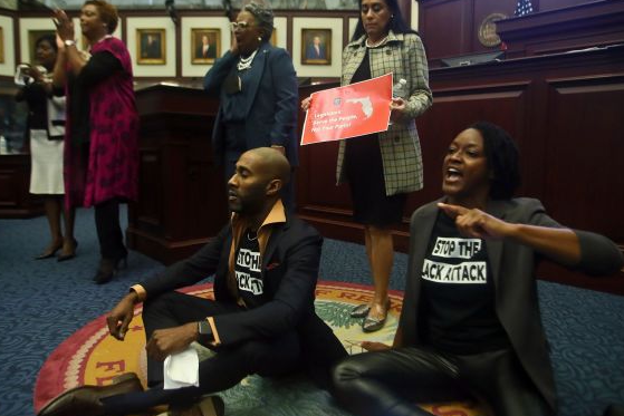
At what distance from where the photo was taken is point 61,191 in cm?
361

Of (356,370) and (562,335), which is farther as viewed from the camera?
(562,335)

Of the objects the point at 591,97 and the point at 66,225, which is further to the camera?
the point at 66,225

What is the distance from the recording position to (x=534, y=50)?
5168 mm

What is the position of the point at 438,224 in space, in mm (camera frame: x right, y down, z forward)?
(401, 54, 1572)

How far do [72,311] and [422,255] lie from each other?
1827mm

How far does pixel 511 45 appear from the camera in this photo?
5297mm

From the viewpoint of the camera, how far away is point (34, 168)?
3.59m

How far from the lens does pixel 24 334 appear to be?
2.14 metres

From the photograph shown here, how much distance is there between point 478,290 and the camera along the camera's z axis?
1435 millimetres

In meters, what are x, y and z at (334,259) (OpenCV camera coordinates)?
(0.17, 0.38, 3.65)

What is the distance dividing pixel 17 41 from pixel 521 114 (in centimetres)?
837

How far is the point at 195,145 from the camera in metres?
3.48

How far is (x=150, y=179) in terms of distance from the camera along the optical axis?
11.8 feet

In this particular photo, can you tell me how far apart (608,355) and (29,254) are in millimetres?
3817

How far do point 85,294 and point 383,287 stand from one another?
5.41ft

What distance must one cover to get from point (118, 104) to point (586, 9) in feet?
14.6

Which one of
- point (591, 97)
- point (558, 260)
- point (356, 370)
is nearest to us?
point (558, 260)

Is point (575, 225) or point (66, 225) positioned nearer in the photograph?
point (575, 225)

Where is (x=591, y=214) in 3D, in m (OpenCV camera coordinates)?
(1.65, 0.04, 2.93)

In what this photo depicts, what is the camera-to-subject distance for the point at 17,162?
18.8 ft

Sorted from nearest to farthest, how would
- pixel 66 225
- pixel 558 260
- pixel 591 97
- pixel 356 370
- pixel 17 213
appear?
1. pixel 558 260
2. pixel 356 370
3. pixel 591 97
4. pixel 66 225
5. pixel 17 213

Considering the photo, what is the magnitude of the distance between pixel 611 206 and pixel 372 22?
1806 mm
